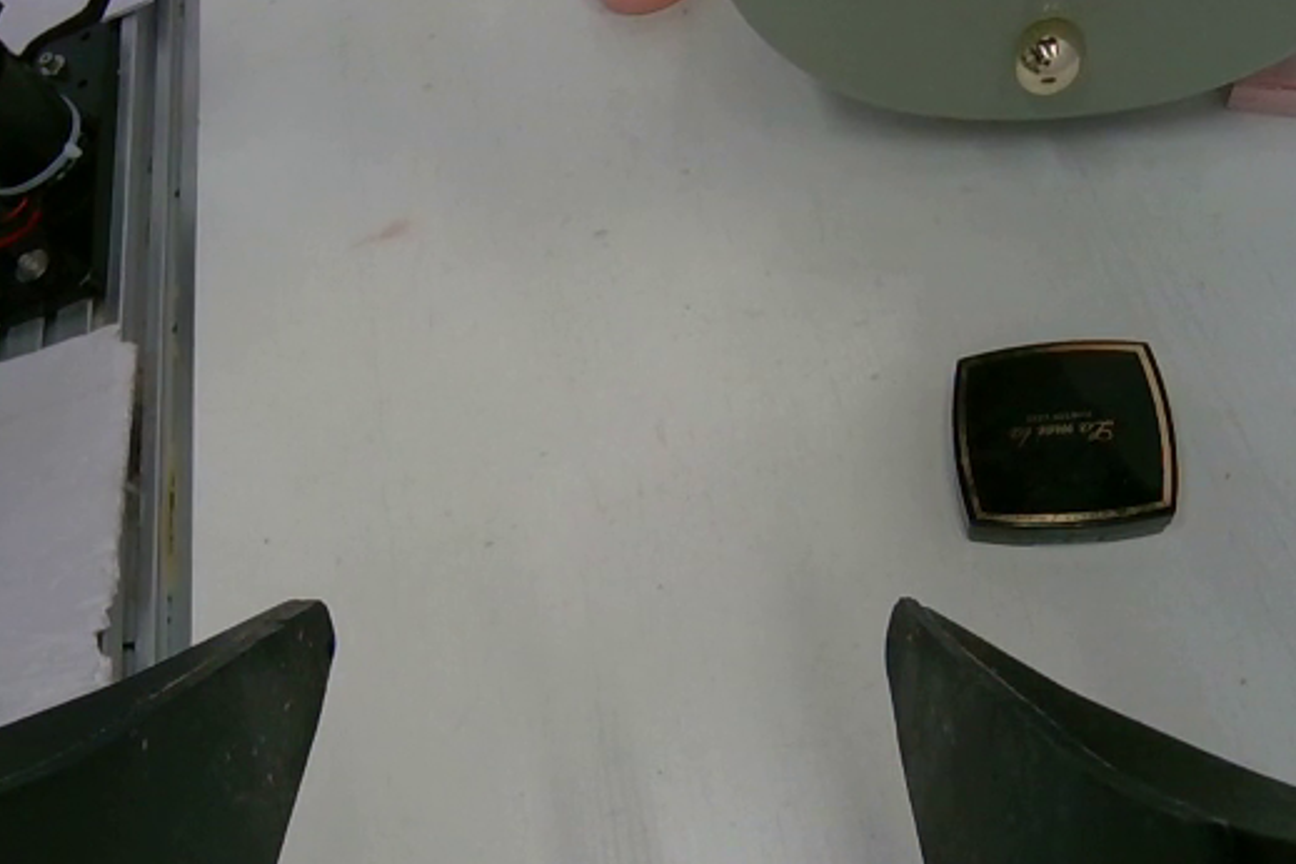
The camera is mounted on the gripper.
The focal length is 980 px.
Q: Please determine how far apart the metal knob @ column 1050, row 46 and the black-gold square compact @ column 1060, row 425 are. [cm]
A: 12.6 cm
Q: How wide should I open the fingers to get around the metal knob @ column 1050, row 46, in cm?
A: 2.1 cm
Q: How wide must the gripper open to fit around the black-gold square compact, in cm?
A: 6.5 cm
